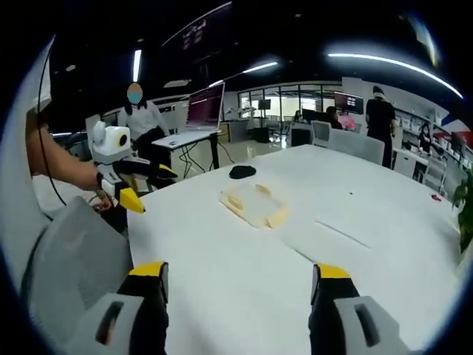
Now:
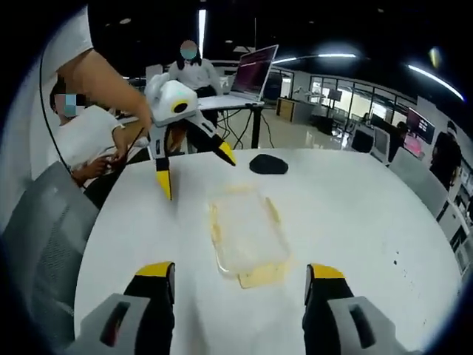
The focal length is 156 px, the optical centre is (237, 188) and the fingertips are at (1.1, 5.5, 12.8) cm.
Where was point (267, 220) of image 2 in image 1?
[261, 197]
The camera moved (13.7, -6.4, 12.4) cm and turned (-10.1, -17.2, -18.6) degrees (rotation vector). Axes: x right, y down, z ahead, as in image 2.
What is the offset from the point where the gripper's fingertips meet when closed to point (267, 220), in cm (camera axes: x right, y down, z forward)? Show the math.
Match in image 1: (261, 197)
Lens distortion: small
With the camera's turn undone = (261, 197) rotated by (10.1, 17.2, 18.6) degrees = (312, 185)
Parallax in x = 312 − 267 = 45 px
Pixels from centre = 312 − 237 = 75 px
Depth = (focal length × move right − pixels from centre × move ahead) ÷ parallax = (156 × 13.7 − 75 × 12.4) ÷ 45 = (2137.2 − 930) ÷ 45 = 1207.2 ÷ 45 = 26.8 cm
Right of the camera = (x − centre x) × depth ÷ focal length = (267 − 237) × 26.8 ÷ 156 = 5.2 cm
Down from the camera = (y − centre y) × depth ÷ focal length = (220 − 188) × 26.8 ÷ 156 = 5.5 cm
From the fingertips = (right, down, depth) − fingertips = (5.2, 5.5, 26.8) − (1.1, 5.5, 12.8) = (4.1, 0.0, 14.0) cm
Between the fingers? no
